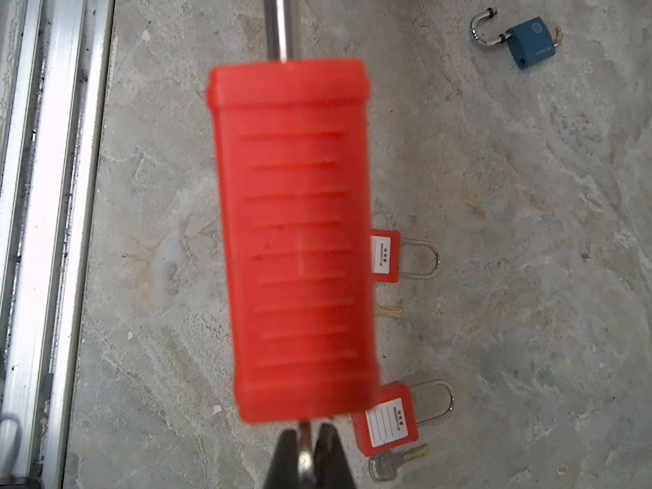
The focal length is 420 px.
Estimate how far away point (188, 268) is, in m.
0.33
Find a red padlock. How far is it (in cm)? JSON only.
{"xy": [388, 425], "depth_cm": 32.5}
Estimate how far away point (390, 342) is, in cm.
35.4
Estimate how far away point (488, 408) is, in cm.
36.5
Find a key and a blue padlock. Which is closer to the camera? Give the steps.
Key: pixel (383, 464), depth: about 34.1 cm
Blue padlock: pixel (535, 39), depth: about 39.8 cm
Depths: 34.1 < 39.8
Closer to the camera: key
